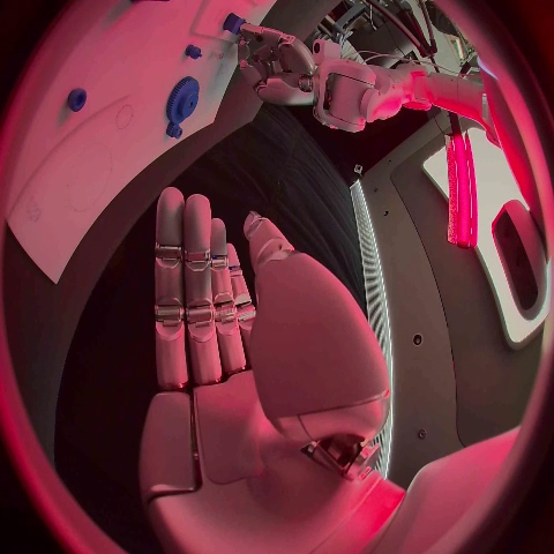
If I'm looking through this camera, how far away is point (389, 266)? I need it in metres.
Depth: 1.41 meters.
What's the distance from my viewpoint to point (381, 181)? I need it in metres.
Roughly 1.89 meters.
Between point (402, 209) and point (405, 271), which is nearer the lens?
Point (405, 271).
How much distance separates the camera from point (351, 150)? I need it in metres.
2.14 meters.
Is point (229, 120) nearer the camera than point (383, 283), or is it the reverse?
That's point (229, 120).
